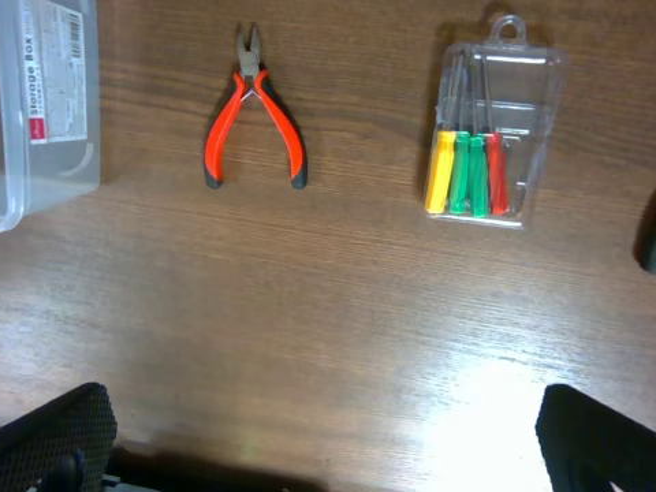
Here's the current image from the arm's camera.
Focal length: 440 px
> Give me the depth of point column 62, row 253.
367 mm or so.
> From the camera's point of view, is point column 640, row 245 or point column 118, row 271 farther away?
It's point column 118, row 271.
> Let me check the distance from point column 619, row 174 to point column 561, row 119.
Approximately 55 mm.
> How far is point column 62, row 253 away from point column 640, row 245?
That's roughly 444 mm.
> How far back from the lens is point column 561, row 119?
About 292 mm.
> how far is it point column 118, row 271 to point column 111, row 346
Estimated: 72 mm.
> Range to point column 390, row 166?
I'd say 315 mm.
